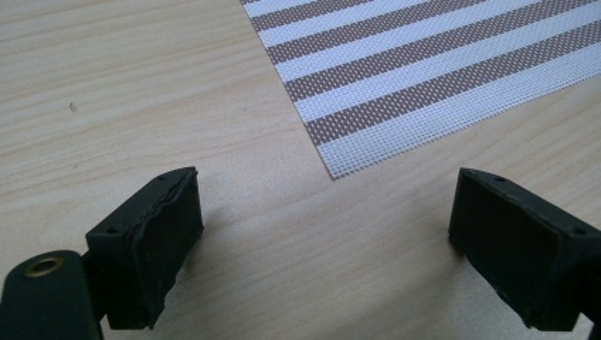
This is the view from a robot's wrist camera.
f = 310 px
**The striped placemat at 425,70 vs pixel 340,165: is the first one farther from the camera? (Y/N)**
Y

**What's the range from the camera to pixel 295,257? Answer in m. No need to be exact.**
0.10 m

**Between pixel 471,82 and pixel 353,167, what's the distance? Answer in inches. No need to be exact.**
3 in

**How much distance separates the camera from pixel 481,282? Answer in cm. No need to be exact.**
10 cm

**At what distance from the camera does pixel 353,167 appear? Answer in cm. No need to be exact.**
11 cm

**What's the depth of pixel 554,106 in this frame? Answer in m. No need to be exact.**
0.13 m

